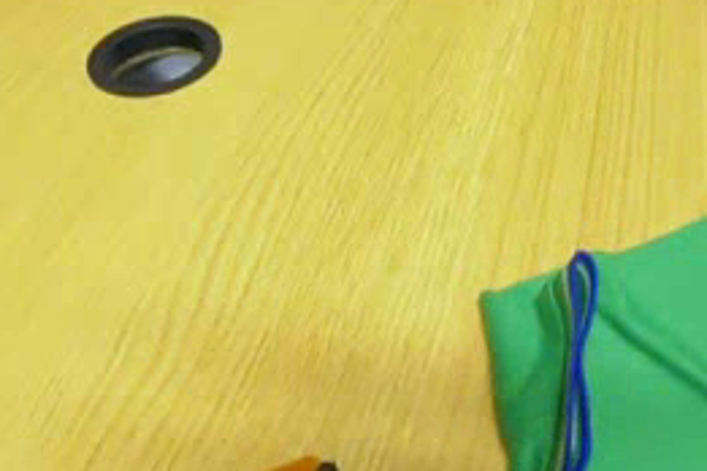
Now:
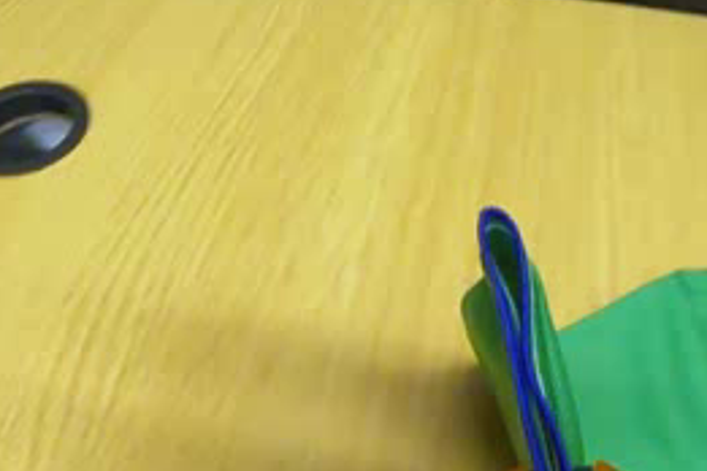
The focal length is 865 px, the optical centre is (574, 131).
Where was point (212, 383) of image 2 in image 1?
[345, 272]
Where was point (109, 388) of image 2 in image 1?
[242, 277]
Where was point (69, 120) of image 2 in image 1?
[198, 53]
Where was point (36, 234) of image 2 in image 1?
[167, 148]
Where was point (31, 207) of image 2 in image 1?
[161, 125]
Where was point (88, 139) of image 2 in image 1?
[216, 68]
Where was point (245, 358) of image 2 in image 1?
[376, 251]
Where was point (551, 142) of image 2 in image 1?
[657, 75]
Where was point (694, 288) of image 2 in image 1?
out of view
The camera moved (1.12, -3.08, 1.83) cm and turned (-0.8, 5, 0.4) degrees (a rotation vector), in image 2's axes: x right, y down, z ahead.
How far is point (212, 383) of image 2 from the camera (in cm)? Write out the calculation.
Match in image 1: (345, 272)
Lens distortion: too large to triangulate
Depth: about 19.0 cm
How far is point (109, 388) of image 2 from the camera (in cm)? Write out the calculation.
Match in image 1: (242, 277)
Lens distortion: too large to triangulate
Depth: about 18.1 cm
